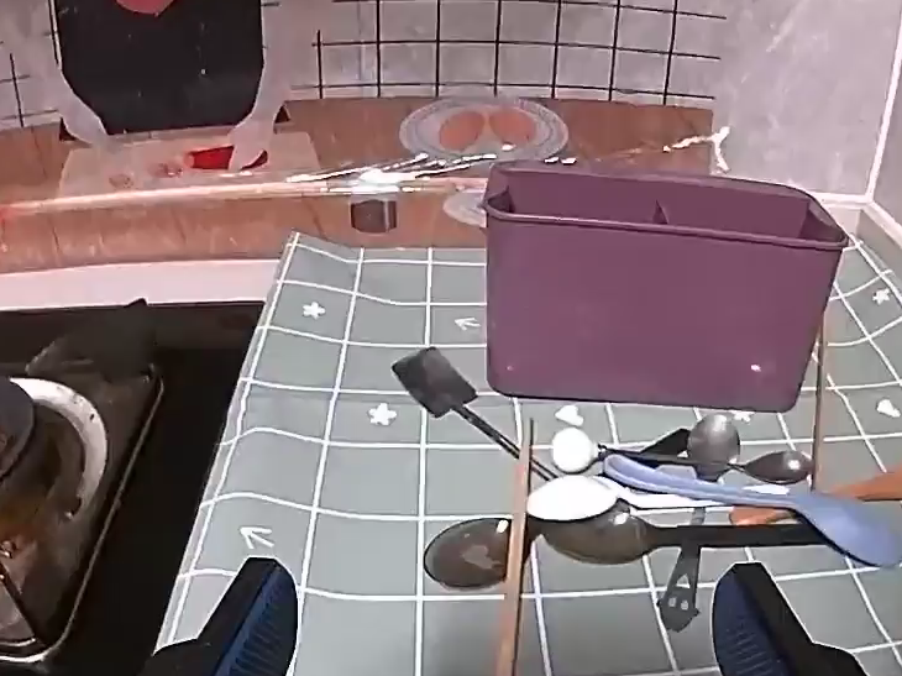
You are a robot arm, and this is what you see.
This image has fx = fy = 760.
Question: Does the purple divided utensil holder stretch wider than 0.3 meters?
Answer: no

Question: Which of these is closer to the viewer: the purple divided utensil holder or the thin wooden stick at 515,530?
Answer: That would be the thin wooden stick.

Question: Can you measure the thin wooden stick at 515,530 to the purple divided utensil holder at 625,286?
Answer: It comes to 0.136 meters.

